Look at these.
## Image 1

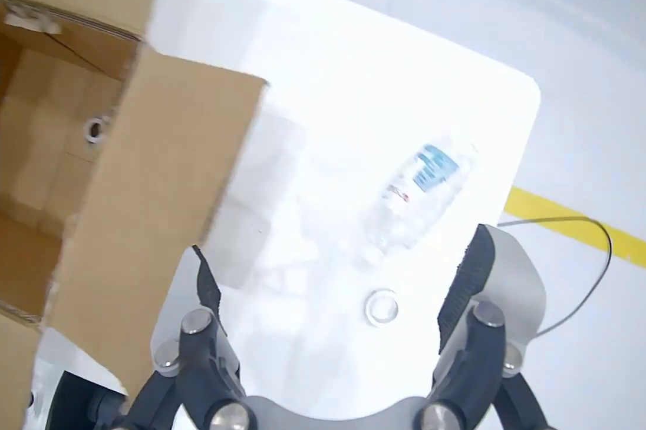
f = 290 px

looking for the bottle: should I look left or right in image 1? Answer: right
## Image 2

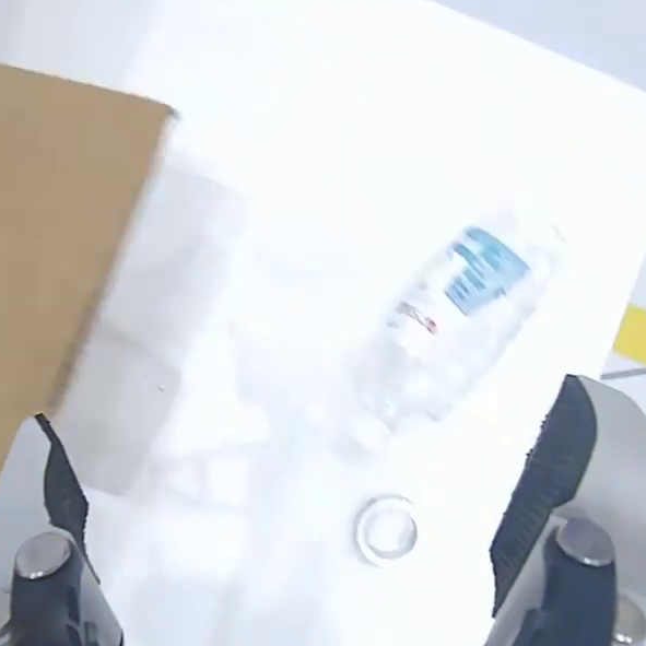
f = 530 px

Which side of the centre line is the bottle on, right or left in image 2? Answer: right
